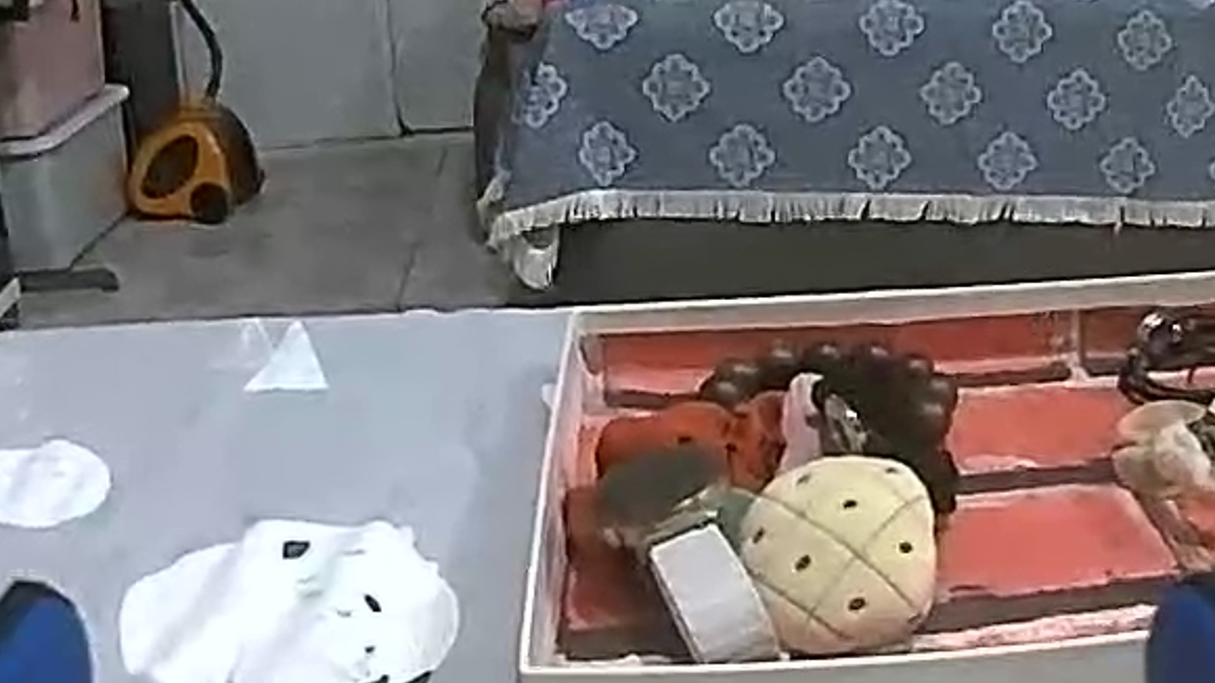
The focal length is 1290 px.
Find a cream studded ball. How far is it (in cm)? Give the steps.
Position in the image: (834, 545)
Edge pixels: (743, 563), (935, 548)
Apparent size = √((935 − 743)² + (563 − 548)²) = 193 px
Real size ≈ 5.4 cm
Depth = focal length × real size ÷ apparent size = 1290 × 5.4 ÷ 193 = 36.1 cm
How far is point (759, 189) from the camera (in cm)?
166.0
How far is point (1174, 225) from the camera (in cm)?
170.0
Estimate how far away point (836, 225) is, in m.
1.68
